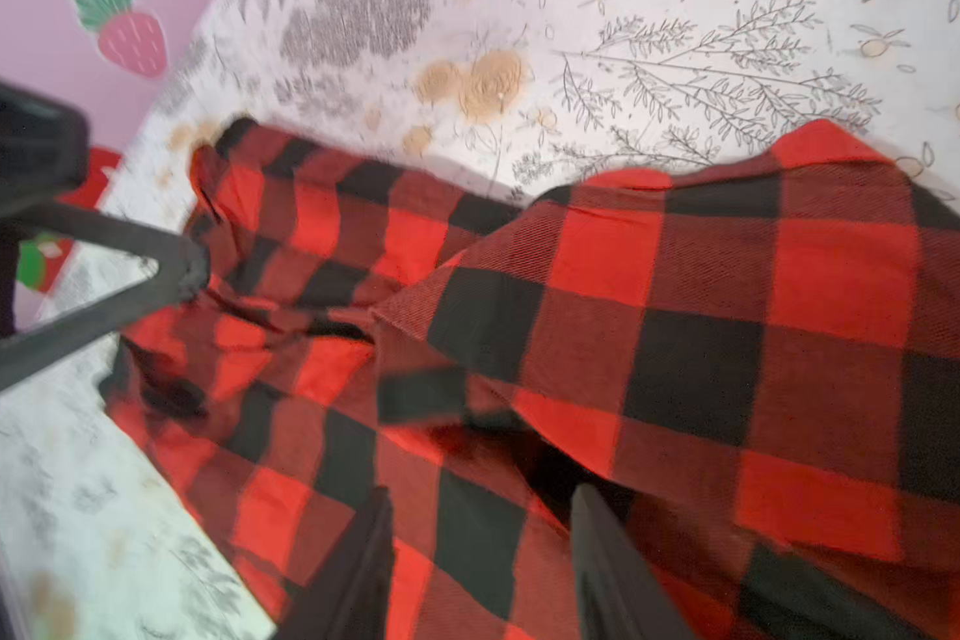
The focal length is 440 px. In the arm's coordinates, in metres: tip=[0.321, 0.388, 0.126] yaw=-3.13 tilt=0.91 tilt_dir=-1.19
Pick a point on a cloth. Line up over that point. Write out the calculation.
Cloth: pixel (752, 341)
Where the gripper would land: (588, 477)
Error right in the picture: about 0.067 m
Error up in the picture: about 0.043 m
Picture right, in the arm's axes = (cos(yaw), sin(yaw)) = (cos(-3.13), sin(-3.13)) = (-1.000, -0.012)
Picture up, in the arm's axes = (-sin(yaw), cos(yaw)) = (0.012, -1.000)
Move = error right * picture right + error up * picture up = 0.067 * (-1.000, -0.012) + 0.043 * (0.012, -1.000) = (-0.066, -0.044) m
New position = tip + move = (0.321, 0.388) + (-0.066, -0.044) = (0.255, 0.344) m
Distance to move = sqrt((-0.066)^2 + (-0.044)^2) = 0.079 m
Already lined up (within 0.02 m)? 0.079 >= 0.02, so no
